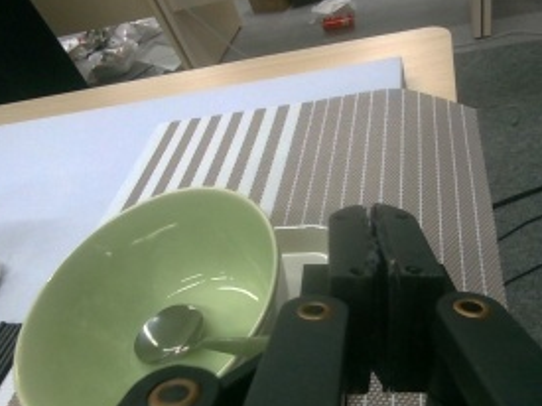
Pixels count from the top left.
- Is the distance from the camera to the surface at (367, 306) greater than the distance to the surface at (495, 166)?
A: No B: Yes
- A
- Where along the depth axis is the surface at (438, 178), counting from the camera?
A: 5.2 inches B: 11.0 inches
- B
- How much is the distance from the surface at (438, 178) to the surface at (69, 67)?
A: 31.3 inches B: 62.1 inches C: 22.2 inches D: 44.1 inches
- B
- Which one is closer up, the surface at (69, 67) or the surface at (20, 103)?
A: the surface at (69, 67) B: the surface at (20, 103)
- B
